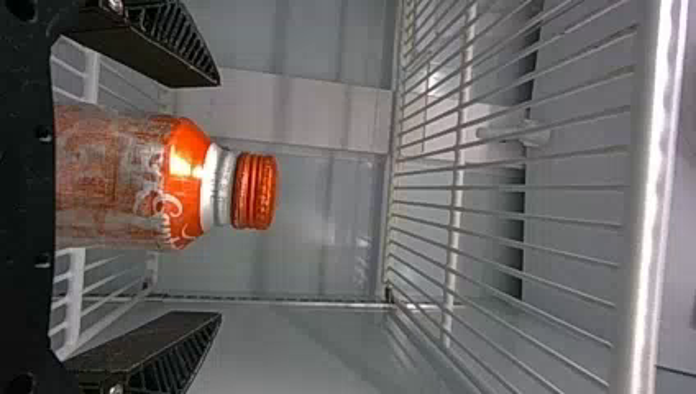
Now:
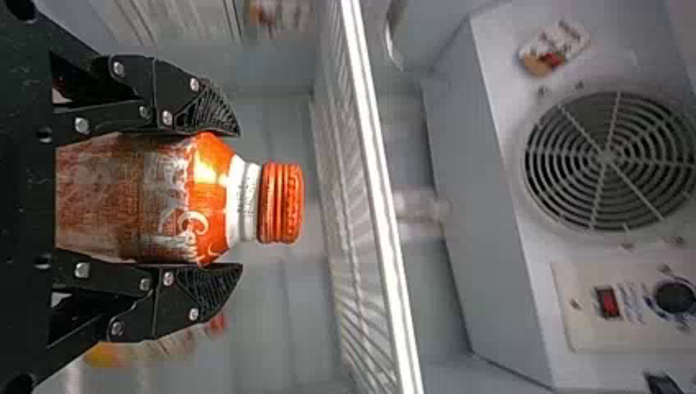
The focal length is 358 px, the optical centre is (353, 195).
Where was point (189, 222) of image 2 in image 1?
moved
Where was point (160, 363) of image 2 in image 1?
hidden
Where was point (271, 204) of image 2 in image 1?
moved
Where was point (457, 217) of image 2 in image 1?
[553, 149]
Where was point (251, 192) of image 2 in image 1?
moved
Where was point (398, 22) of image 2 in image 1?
out of view
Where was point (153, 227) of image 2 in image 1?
moved
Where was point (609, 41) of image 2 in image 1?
out of view
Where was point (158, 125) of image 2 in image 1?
moved
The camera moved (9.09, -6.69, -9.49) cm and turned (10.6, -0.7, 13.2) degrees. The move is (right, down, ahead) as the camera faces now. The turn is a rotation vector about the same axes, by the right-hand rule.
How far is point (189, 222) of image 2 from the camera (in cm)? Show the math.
Same point in image 1: it moved, so can't triangulate
Depth ≈ 14.4 cm
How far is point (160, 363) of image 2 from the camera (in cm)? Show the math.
Same point in image 1: hidden, so can't triangulate
Depth ≈ 51.1 cm
